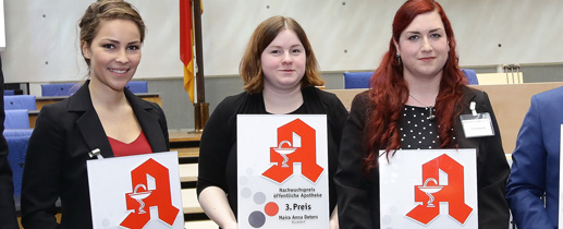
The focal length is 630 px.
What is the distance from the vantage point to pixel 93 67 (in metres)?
1.76

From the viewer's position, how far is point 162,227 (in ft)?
5.52

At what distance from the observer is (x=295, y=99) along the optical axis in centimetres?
185

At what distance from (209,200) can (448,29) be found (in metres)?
0.82

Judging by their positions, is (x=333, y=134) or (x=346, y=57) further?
(x=346, y=57)

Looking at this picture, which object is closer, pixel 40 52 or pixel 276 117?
pixel 276 117

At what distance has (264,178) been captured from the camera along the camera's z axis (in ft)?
5.65

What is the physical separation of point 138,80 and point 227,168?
17.6ft

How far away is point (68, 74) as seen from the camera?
23.9ft

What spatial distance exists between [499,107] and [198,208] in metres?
1.96

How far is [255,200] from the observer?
5.66 feet

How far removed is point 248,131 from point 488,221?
667 mm

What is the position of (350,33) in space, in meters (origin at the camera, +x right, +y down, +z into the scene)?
(0.76, -0.90, 6.94)

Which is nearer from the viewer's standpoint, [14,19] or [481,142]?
[481,142]

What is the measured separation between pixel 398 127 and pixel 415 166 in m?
0.14

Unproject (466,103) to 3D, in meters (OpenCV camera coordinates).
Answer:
(0.48, -0.03, 1.62)

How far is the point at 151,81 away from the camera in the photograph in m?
7.21

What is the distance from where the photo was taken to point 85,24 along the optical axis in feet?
5.80

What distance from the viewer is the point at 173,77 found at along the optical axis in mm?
7203

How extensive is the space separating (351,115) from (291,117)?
17 centimetres

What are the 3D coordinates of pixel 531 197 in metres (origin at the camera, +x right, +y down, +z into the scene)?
(0.64, 0.21, 1.58)
